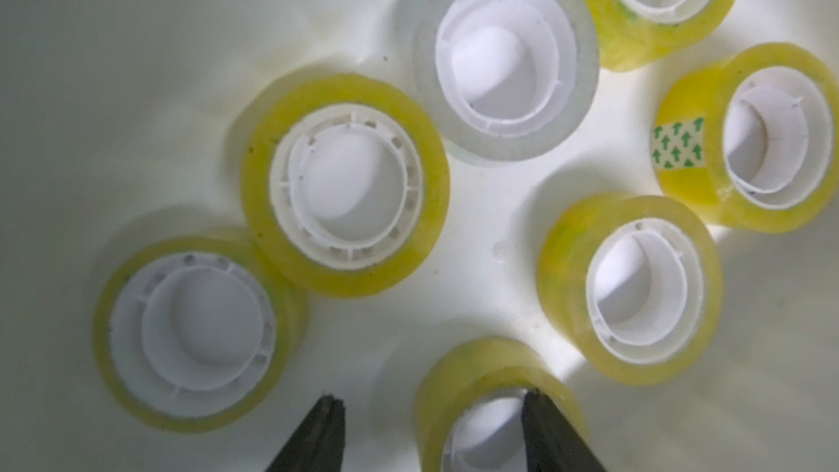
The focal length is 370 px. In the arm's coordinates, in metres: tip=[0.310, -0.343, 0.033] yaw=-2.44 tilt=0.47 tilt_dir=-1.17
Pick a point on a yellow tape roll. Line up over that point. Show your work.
Yellow tape roll: at (629, 272)
Going straight down, the gripper lands at: (432, 410)
Gap right in the image ≈ 0.064 m
Gap up in the image ≈ 0.028 m
Image right, in the arm's axes = (cos(yaw), sin(yaw)) = (cos(-2.44), sin(-2.44)) = (-0.764, -0.645)
Image up, in the arm's axes = (-sin(yaw), cos(yaw)) = (0.645, -0.764)
Move = gap right × image right + gap up × image up = 0.064 × (-0.764, -0.645) + 0.028 × (0.645, -0.764) = (-0.031, -0.063) m
Target = tip + move = (0.310, -0.343) + (-0.031, -0.063) = (0.279, -0.406) m
Length of the move = √((-0.031)² + (-0.063)²) = 0.070 m
Lined up to begin with (within 0.02 m)? 0.070 ≥ 0.02, so no
